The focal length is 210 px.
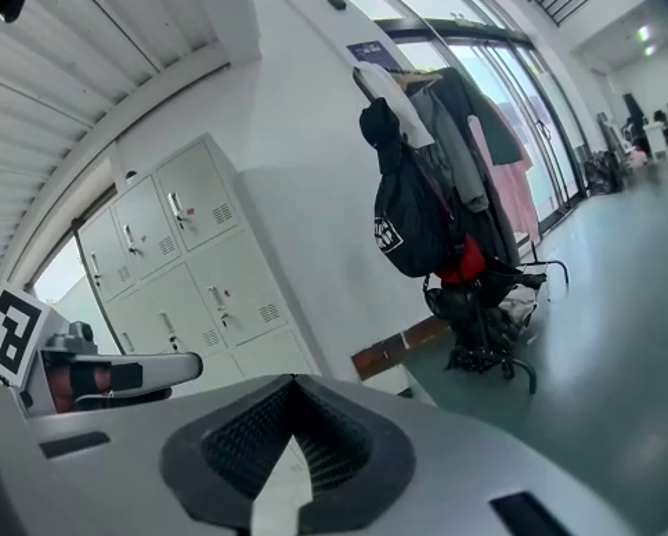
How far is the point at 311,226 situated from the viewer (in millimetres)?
1246

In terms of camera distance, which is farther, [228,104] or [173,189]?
[228,104]

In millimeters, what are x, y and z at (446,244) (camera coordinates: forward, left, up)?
(651, -361, 76)

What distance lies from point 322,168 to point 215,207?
2.423 ft

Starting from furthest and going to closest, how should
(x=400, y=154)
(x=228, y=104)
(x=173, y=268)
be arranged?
(x=228, y=104) > (x=173, y=268) > (x=400, y=154)

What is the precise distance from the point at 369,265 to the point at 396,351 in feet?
2.022

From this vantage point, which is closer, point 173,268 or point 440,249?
point 440,249

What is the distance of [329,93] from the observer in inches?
47.28

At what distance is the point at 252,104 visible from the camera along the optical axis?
1.137m

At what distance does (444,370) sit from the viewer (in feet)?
3.473

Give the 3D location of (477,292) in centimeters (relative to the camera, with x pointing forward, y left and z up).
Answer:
(72.4, -54.0, -8.7)

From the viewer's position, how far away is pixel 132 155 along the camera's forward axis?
1024 millimetres

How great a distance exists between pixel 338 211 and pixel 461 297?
2.678 ft

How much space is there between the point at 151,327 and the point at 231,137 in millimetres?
1224

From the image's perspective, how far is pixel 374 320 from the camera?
4.404ft

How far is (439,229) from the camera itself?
65.1 centimetres

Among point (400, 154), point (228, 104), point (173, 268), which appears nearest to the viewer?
point (400, 154)

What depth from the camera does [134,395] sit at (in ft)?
0.333

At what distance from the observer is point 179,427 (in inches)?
1.83

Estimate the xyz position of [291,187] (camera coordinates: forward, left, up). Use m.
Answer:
(1.212, 0.250, 0.491)

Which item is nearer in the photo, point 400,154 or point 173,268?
point 400,154

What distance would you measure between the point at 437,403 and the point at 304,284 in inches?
37.86

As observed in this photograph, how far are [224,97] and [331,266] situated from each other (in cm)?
139.1
